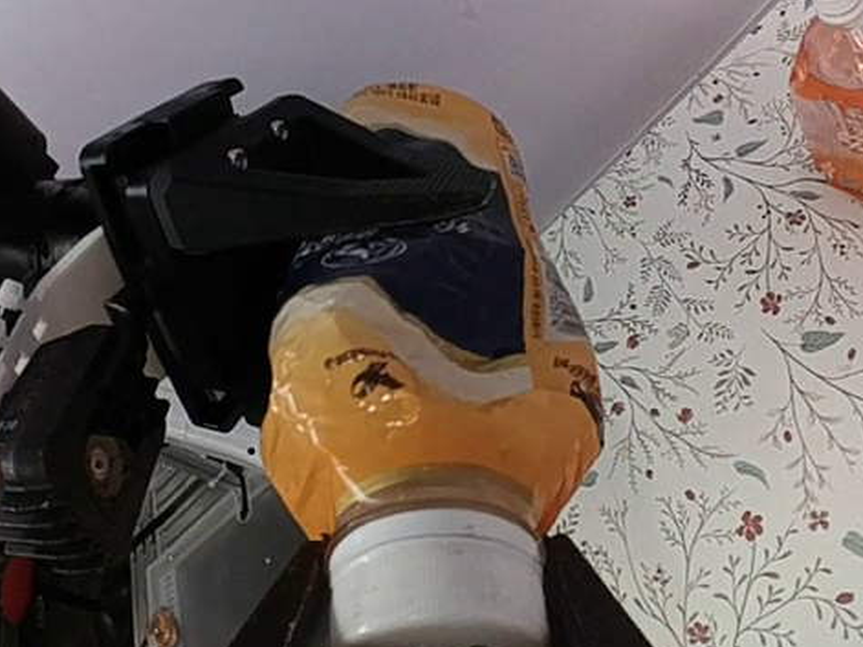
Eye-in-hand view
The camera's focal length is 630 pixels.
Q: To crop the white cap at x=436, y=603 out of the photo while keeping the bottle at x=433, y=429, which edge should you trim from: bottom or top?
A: bottom
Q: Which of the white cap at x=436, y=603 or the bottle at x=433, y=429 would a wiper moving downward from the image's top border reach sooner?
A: the bottle
